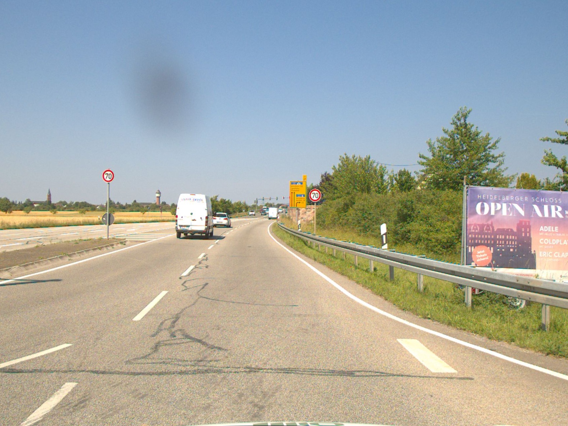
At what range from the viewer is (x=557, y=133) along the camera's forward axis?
21.5 metres

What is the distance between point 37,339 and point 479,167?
2579cm

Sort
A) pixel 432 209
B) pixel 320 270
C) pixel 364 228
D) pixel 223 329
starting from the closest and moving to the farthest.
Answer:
1. pixel 223 329
2. pixel 320 270
3. pixel 432 209
4. pixel 364 228

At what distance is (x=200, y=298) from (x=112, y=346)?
4.04 m

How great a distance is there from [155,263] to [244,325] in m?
10.2

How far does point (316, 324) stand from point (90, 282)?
6341 mm

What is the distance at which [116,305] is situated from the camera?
9349mm

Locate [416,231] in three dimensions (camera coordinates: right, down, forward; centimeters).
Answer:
(605, 81, 2637)

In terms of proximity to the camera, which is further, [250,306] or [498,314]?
[250,306]

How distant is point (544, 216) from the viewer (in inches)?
450

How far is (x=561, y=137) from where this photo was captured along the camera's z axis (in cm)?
2178

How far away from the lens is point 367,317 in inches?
347

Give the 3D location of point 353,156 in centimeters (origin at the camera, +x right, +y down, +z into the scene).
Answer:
(701, -546, 5822)

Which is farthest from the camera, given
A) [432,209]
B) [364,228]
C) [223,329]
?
[364,228]

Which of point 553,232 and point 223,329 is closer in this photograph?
point 223,329

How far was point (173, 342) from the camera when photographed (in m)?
6.95

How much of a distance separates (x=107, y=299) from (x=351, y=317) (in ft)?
14.4

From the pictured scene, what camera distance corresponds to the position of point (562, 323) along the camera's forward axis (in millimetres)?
8334

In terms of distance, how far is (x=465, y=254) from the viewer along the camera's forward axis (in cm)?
1124

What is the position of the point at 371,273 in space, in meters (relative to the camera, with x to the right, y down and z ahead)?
(2.17, 1.43, 14.29)

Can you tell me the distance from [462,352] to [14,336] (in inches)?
209

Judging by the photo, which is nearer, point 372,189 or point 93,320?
point 93,320

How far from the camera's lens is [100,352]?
6259 mm
